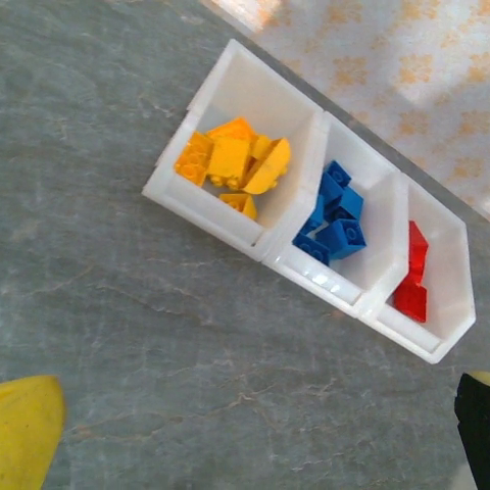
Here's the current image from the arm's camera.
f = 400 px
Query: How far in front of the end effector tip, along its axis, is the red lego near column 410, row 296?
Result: about 13.1 inches
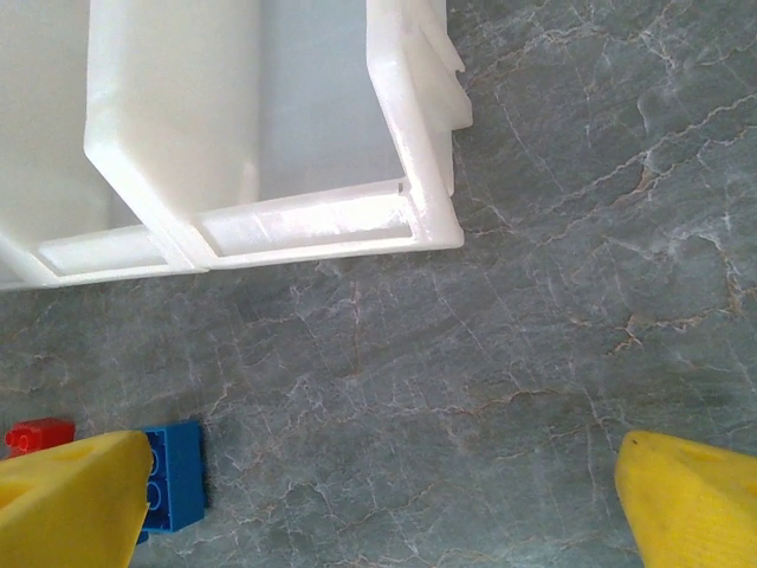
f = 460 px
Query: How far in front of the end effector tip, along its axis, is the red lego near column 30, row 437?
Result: about 5.3 inches
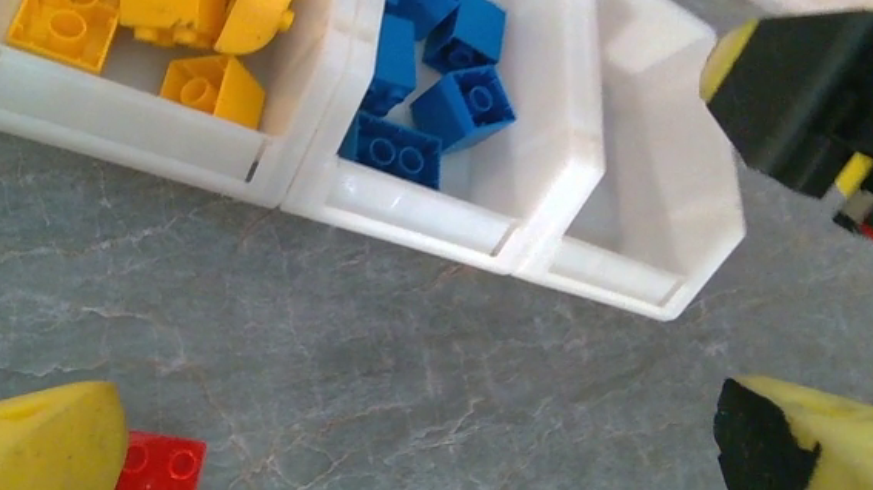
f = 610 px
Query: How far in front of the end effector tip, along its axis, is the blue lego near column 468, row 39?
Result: about 10.2 inches
